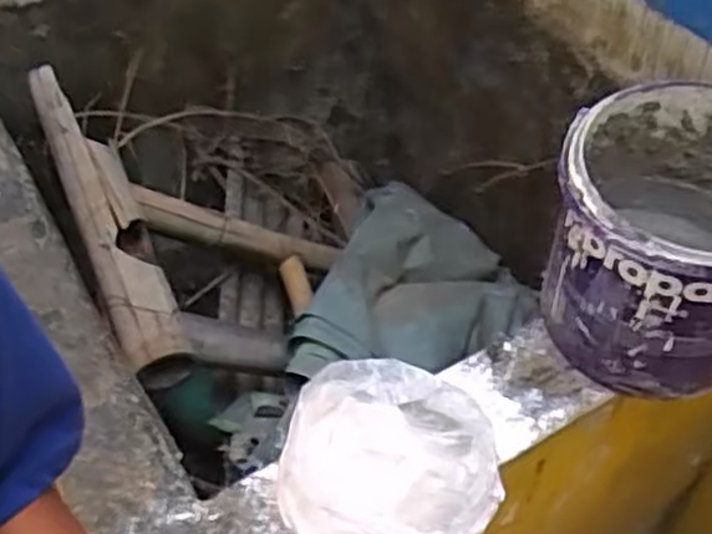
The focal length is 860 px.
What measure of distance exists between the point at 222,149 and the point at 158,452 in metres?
0.808

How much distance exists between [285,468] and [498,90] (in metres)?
0.757

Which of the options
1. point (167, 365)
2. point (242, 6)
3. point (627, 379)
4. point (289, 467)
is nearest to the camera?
point (289, 467)

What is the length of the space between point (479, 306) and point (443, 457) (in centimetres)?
51.8

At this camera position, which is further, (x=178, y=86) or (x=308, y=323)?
(x=178, y=86)

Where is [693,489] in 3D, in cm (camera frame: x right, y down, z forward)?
(45.0, 29.7, 116.6)

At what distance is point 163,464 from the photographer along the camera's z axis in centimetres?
70.7

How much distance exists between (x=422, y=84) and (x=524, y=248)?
1.042 ft

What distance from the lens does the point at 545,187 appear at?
1.215 metres

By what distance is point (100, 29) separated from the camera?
3.901 feet

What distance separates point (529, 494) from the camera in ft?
2.596

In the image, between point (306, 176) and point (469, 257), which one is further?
point (306, 176)

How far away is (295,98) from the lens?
1.455m

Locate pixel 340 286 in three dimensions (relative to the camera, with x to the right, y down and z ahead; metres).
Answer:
(-0.020, 0.025, 1.056)

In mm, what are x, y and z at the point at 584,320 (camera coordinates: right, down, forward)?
(181, 43, 693)

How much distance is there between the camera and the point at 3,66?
3.767 ft

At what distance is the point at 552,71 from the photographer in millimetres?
1093

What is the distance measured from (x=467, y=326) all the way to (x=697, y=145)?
46.3 cm

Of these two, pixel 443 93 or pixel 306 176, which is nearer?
pixel 443 93

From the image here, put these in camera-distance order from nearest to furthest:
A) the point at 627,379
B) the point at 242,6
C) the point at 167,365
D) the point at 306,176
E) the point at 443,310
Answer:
the point at 627,379 < the point at 167,365 < the point at 443,310 < the point at 242,6 < the point at 306,176

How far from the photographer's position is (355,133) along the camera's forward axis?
5.452 ft

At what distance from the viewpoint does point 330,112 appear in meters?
1.539

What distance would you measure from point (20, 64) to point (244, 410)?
565 mm
